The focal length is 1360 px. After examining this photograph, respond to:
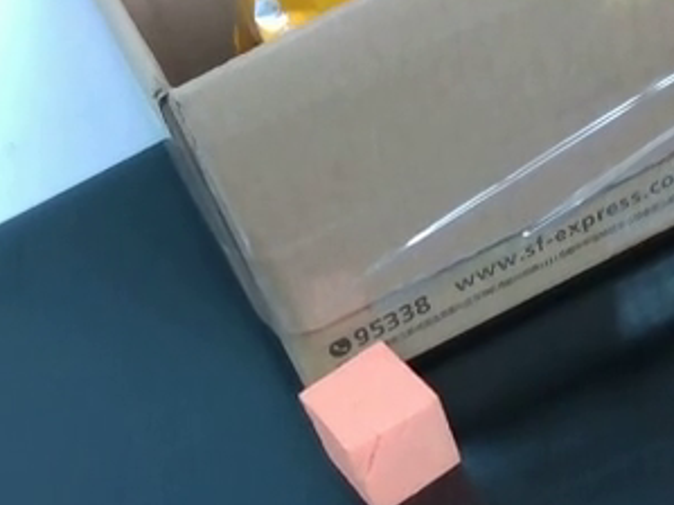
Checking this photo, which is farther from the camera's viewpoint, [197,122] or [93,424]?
[93,424]

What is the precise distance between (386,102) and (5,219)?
29.7cm

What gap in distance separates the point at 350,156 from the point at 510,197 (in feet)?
0.218

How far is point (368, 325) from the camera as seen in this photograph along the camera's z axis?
0.488 m

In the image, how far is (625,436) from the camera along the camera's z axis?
1.511 ft

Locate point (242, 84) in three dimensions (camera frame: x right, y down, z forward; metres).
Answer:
(-0.028, -0.050, 0.408)

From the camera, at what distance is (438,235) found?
47.1 centimetres

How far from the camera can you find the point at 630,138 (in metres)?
0.475

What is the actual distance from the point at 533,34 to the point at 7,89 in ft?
0.939

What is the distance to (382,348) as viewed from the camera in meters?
0.475

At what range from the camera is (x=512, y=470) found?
46.4cm

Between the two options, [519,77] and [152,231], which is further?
[152,231]

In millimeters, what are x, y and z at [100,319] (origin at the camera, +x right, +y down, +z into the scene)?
(-104, 29, 590)

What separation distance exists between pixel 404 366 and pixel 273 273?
0.055 m

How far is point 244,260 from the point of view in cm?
46.2

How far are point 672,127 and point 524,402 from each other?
10.6cm

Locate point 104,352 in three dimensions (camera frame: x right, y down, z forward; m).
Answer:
(-0.099, 0.043, 0.573)

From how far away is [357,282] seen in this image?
471mm

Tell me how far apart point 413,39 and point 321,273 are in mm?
88

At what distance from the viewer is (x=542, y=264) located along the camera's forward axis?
0.500 m

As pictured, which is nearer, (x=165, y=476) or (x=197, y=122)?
(x=197, y=122)
